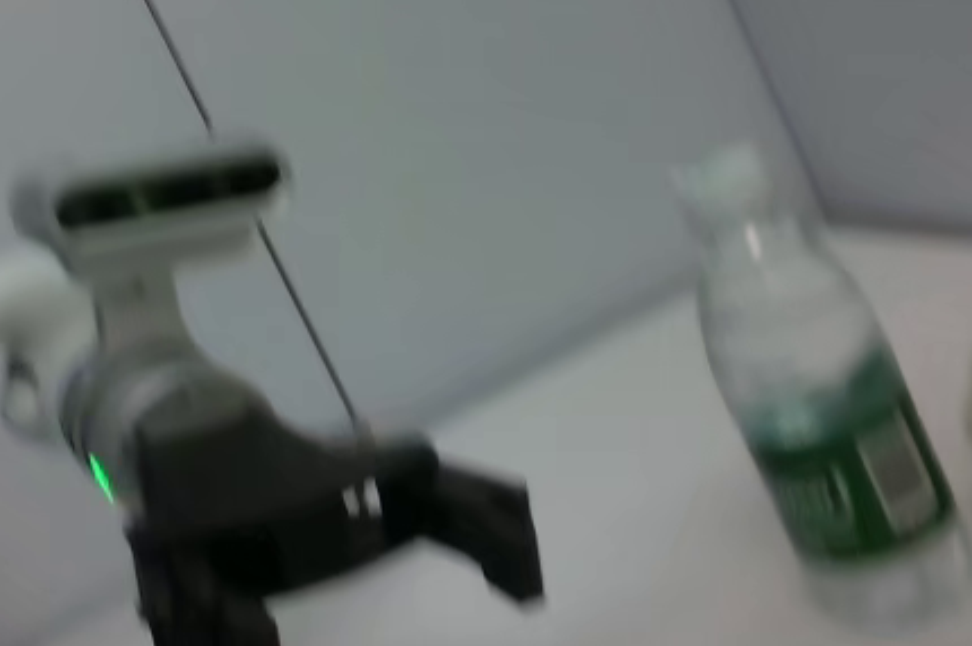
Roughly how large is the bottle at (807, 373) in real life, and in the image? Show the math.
Physical size ≈ 17.3 cm
Edge pixels: (711, 159), (919, 623)
Apparent size = √((919 − 711)² + (623 − 159)²) = 508 px
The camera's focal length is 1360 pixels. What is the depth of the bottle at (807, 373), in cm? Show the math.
Distance = focal length × physical size / apparent size = 1360 × 17.3 / 508 = 46.3 cm
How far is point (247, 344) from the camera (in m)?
0.884
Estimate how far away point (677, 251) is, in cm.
95.0
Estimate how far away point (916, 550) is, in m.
0.465
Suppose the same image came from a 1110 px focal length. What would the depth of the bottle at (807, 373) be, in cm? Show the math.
Distance = focal length × physical size / apparent size = 1110 × 17.3 / 508 = 37.8 cm
